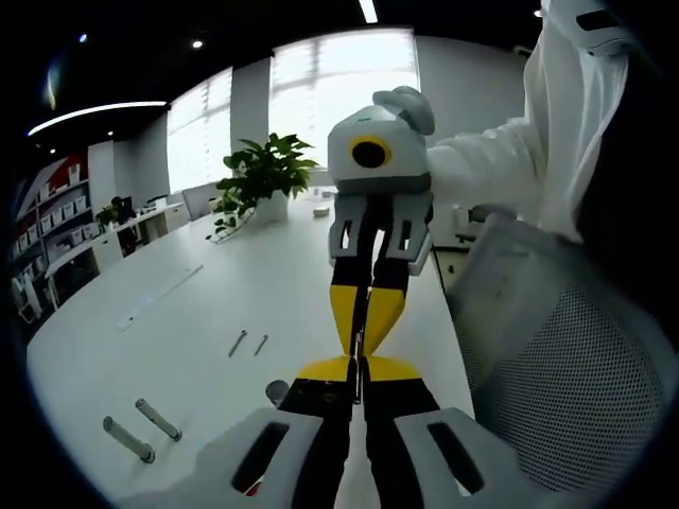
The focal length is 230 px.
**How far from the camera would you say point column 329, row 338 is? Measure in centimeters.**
approx. 28.5 centimeters

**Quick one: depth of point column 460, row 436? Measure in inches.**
approx. 1.7 inches

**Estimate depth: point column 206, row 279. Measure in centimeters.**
approx. 43.6 centimeters

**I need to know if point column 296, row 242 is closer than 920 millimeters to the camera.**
yes

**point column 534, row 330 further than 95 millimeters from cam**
yes

